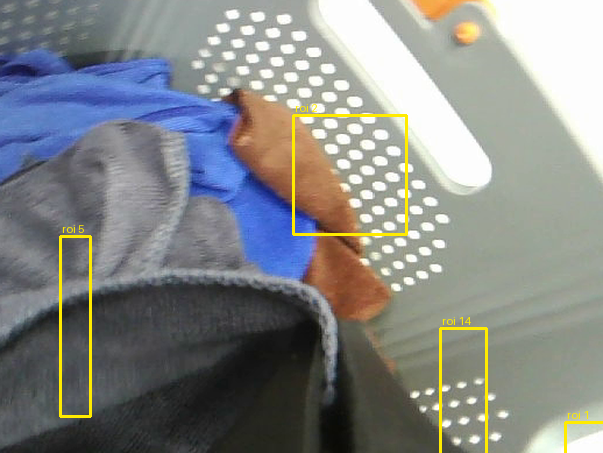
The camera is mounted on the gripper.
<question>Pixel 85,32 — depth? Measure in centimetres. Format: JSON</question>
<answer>{"estimate_cm": 27.9}</answer>
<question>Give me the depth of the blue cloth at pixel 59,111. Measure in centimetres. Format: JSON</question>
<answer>{"estimate_cm": 25.7}</answer>
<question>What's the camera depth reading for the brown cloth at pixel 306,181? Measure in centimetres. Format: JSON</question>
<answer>{"estimate_cm": 28.5}</answer>
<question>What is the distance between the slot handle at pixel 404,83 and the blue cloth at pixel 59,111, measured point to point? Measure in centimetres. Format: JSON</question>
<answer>{"estimate_cm": 15.3}</answer>
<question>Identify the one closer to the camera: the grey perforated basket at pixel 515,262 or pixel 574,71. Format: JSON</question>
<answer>{"estimate": "grey perforated basket at pixel 515,262"}</answer>
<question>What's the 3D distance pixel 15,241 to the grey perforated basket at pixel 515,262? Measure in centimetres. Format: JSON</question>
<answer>{"estimate_cm": 20.2}</answer>
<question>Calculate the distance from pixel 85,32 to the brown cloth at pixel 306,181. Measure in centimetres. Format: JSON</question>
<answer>{"estimate_cm": 12.7}</answer>
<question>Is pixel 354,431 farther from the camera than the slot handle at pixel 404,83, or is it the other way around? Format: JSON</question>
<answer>{"estimate": "slot handle at pixel 404,83"}</answer>
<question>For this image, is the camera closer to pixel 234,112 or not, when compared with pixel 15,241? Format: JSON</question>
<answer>{"estimate": false}</answer>
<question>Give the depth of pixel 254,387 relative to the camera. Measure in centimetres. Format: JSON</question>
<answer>{"estimate_cm": 12.6}</answer>
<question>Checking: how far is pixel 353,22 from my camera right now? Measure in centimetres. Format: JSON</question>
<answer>{"estimate_cm": 25.5}</answer>
